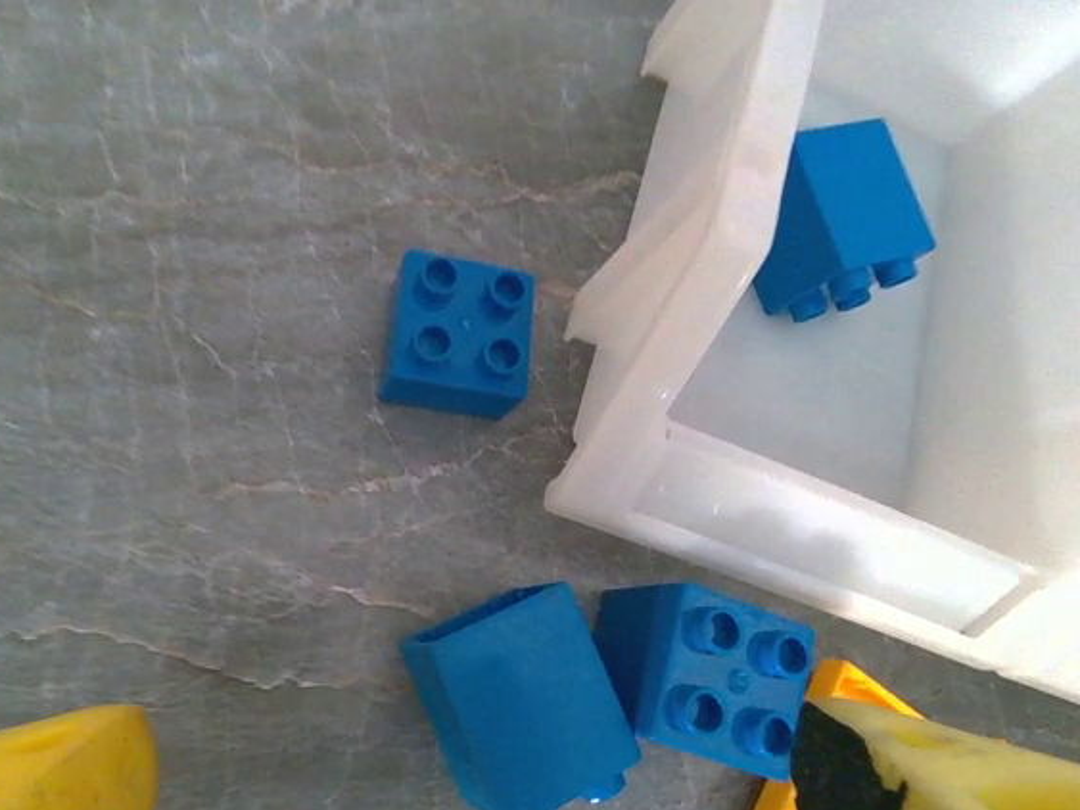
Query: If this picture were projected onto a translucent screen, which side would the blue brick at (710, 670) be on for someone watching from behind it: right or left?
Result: Left.
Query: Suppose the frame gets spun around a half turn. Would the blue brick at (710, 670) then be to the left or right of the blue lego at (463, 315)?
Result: Left.
